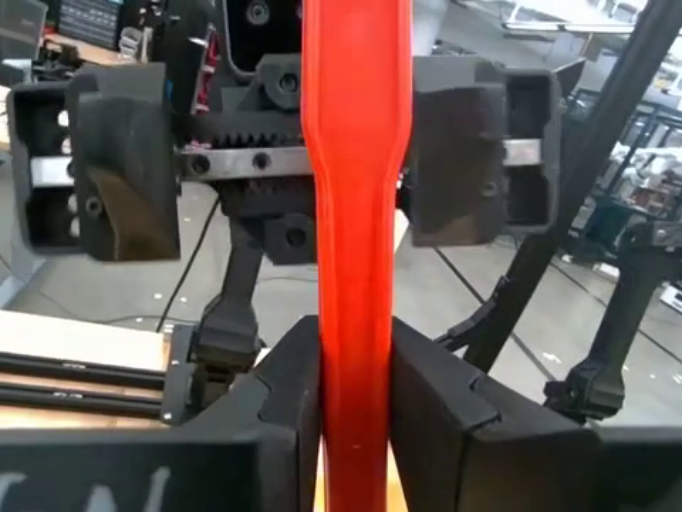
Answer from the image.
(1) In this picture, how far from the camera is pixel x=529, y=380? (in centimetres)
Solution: Estimated at 283.7 centimetres.
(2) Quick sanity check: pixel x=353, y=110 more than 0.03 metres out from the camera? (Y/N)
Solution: Y.
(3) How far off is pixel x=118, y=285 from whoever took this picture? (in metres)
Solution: It's about 2.290 metres away.
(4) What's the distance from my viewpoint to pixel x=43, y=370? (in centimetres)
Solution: 57.6 centimetres or so.
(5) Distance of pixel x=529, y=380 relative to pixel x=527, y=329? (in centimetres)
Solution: My estimate is 69.2 centimetres.
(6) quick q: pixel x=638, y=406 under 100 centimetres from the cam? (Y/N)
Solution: N.
